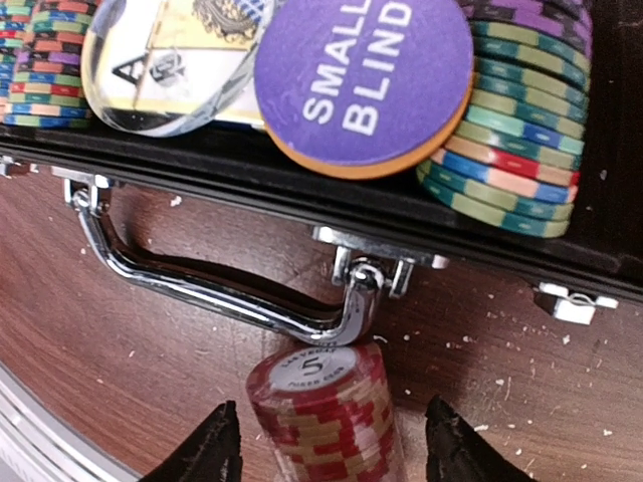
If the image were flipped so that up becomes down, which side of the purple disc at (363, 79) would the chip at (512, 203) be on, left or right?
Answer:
right
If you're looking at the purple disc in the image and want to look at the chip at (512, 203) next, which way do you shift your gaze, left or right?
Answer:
right
